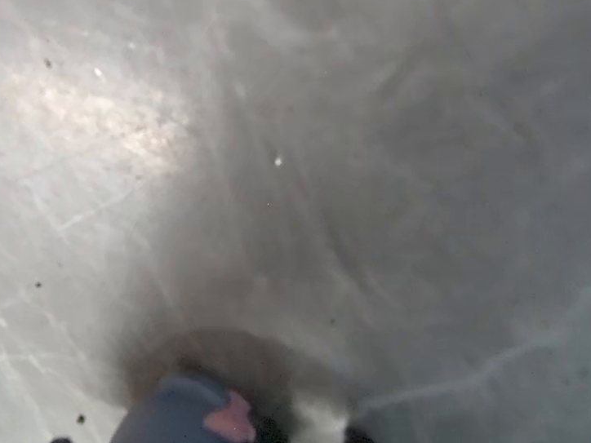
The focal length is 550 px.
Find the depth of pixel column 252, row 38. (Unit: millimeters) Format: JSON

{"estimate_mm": 68}

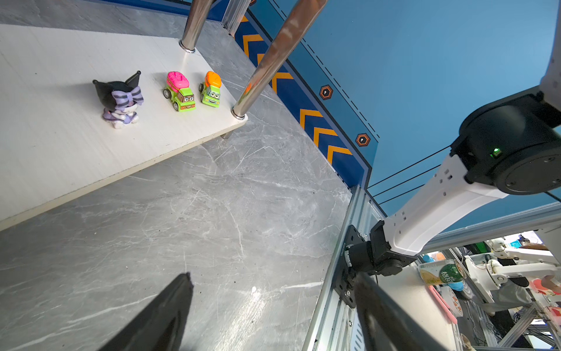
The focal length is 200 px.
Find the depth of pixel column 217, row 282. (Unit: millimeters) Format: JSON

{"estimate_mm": 290}

